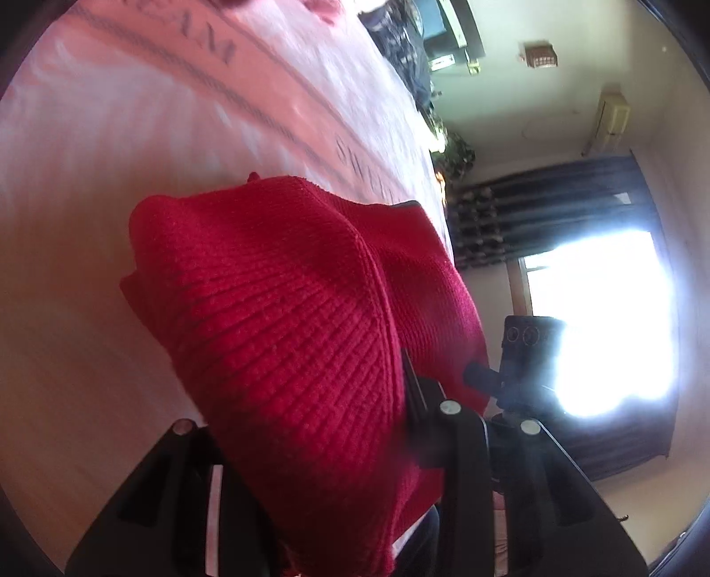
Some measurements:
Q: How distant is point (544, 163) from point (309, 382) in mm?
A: That's roughly 3384mm.
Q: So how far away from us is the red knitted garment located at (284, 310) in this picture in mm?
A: Looks like 80mm.
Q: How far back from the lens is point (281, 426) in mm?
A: Around 61mm.
